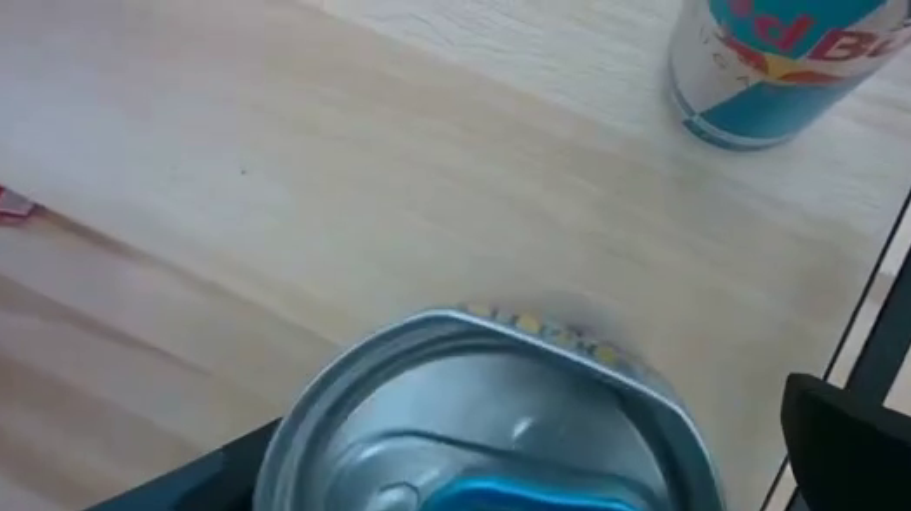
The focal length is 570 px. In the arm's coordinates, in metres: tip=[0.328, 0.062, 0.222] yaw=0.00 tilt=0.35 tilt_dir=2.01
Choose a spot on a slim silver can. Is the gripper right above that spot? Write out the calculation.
Slim silver can: pixel (466, 444)
Where the gripper would land: (595, 409)
Error right in the image ≈ -0.013 m
Error up in the image ≈ 0.005 m, ignoring height (the point only appears below the landing spot because of the viewpoint)
Image right, in the arm's axes = (cos(yaw), sin(yaw)) = (cos(0.00), sin(0.00)) = (1.000, 0.000)
Image up, in the arm's axes = (-sin(yaw), cos(yaw)) = (0.000, 1.000)
Move = error right * image right + error up * image up = -0.013 * (1.000, 0.000) + 0.005 * (0.000, 1.000) = (-0.013, 0.005) m
New position = tip + move = (0.328, 0.062) + (-0.013, 0.005) = (0.315, 0.067) m
Distance to move = sqrt((-0.013)^2 + 0.005^2) = 0.014 m
Lined up (within 0.02 m)? 0.014 < 0.02, so yes
